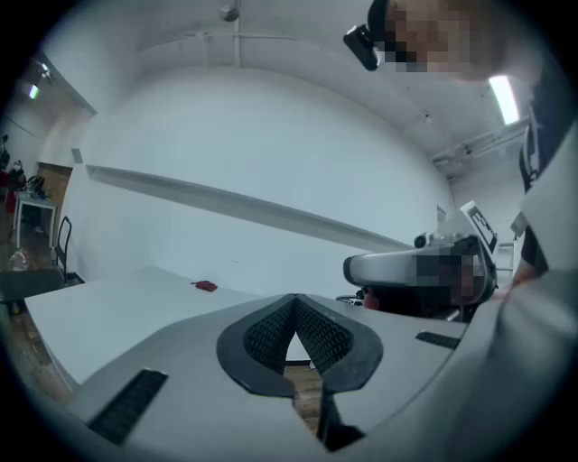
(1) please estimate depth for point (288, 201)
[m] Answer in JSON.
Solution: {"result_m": 0.838}
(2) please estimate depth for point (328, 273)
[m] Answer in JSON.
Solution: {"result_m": 1.056}
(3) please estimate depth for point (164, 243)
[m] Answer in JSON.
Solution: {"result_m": 0.781}
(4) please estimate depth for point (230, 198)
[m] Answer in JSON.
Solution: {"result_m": 0.895}
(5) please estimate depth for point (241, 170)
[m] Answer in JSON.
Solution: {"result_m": 0.779}
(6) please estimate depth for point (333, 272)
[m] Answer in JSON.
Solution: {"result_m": 1.067}
